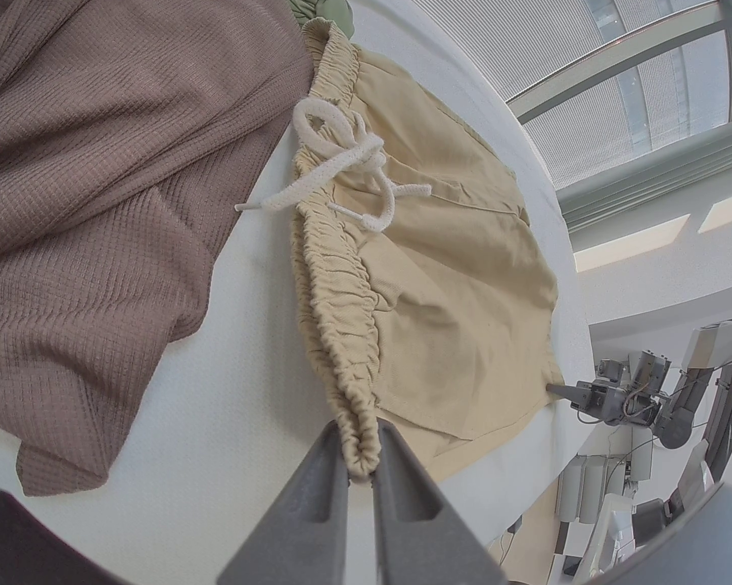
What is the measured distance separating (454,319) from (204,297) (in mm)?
131

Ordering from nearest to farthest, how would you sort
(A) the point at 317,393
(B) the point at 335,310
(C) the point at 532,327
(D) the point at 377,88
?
(B) the point at 335,310
(A) the point at 317,393
(D) the point at 377,88
(C) the point at 532,327

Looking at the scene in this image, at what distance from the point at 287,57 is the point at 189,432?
21.6cm

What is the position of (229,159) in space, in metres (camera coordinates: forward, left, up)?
(0.113, 0.069, 0.067)

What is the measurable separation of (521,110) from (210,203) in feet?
5.283

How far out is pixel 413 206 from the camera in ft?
0.568

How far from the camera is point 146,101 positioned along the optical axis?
7.1 cm

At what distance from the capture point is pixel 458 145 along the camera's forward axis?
9.91 inches

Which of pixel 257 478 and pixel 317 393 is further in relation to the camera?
pixel 317 393

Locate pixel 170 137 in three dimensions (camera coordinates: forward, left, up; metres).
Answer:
(0.081, 0.080, 0.064)

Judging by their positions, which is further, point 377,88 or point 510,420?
point 510,420

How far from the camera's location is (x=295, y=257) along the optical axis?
0.347 feet

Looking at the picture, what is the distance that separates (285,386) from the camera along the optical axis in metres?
0.119

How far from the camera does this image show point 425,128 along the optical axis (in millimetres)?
205

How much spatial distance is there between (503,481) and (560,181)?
77.52 inches

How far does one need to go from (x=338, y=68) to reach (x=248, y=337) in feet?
0.611

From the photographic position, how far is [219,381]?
0.327 ft

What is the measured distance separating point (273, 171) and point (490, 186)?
0.216 meters

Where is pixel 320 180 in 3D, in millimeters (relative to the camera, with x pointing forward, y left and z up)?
(108, 20, 49)

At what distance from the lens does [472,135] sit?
373 millimetres

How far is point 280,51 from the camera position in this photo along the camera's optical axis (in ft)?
0.407

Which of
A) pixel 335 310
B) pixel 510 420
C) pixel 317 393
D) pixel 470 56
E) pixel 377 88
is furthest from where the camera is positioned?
pixel 470 56

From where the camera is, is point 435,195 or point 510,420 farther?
point 510,420
